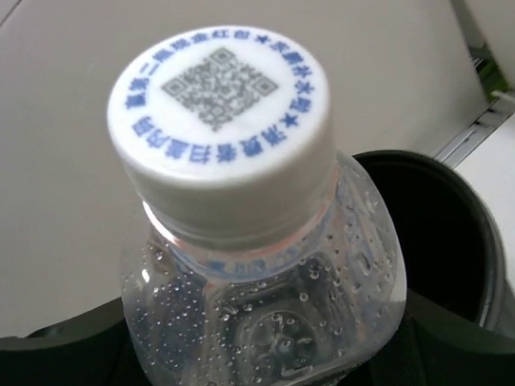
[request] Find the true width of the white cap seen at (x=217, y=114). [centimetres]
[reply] 3.4cm
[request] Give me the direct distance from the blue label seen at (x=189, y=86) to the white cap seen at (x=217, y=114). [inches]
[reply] 0.3in
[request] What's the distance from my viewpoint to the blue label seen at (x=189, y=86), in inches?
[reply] 2.5in
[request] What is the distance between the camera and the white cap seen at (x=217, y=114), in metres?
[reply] 0.061m
